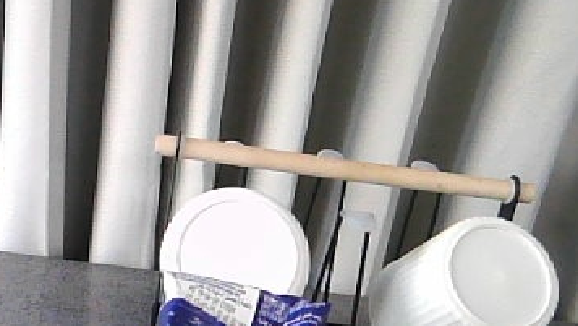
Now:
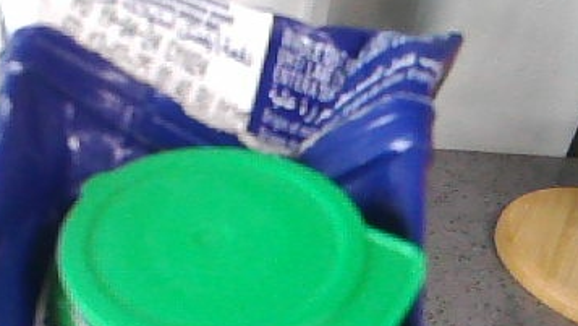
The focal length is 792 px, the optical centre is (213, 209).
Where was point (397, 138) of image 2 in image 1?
moved
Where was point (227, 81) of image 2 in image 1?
moved
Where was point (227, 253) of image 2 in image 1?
moved
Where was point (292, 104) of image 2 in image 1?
moved
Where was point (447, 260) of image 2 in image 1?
out of view
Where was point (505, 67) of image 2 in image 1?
out of view
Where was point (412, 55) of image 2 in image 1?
moved
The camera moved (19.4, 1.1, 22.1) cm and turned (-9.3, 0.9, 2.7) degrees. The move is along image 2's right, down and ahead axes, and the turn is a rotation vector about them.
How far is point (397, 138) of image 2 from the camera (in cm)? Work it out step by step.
Match in image 1: it moved, so can't triangulate
Estimated depth ≈ 8.0 cm
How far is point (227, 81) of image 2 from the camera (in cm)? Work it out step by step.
Match in image 1: it moved, so can't triangulate
Estimated depth ≈ 8.7 cm
